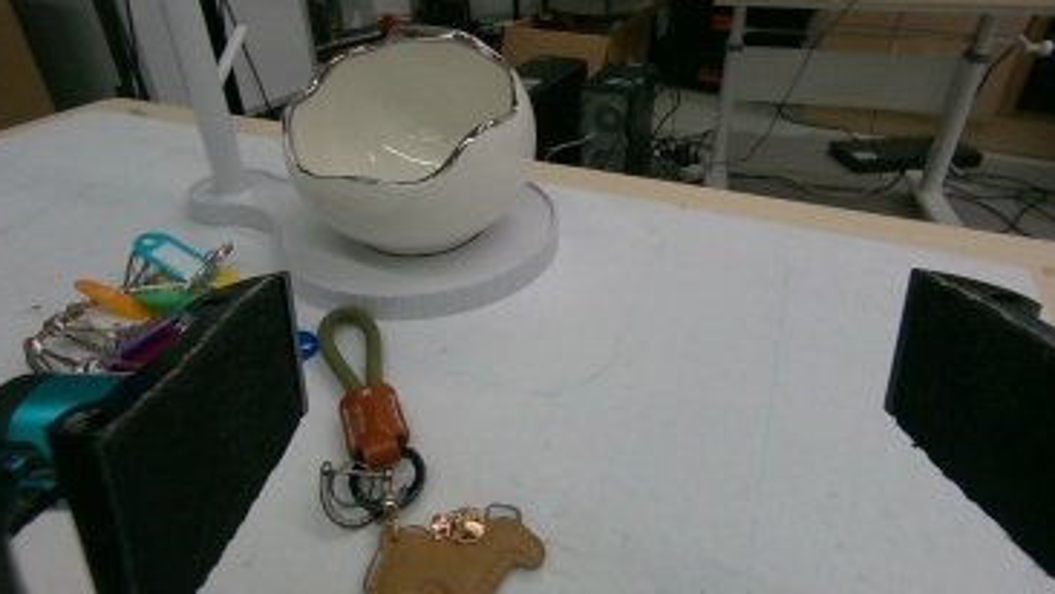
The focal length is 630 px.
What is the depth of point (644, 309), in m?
0.320
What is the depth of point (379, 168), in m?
0.375
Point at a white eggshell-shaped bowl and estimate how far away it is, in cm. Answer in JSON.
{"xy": [407, 154], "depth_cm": 38.6}
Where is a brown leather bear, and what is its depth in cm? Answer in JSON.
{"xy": [436, 569], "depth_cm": 20.0}
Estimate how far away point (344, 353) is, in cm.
29.6
